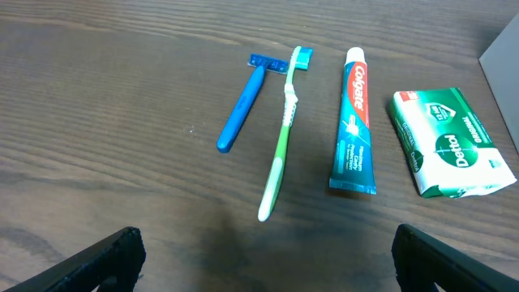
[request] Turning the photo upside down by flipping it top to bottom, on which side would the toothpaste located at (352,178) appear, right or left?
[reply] Right
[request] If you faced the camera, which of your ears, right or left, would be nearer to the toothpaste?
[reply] Left
